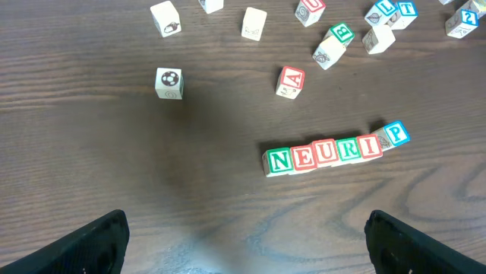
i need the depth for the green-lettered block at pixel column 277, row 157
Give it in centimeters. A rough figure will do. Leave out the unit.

30

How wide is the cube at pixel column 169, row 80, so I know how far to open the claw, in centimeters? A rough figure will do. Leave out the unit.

3

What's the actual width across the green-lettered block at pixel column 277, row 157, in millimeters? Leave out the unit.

34

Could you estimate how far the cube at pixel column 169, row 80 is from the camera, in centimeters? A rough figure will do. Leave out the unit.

31

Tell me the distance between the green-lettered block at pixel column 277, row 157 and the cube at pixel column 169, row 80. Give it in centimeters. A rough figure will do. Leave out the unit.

16

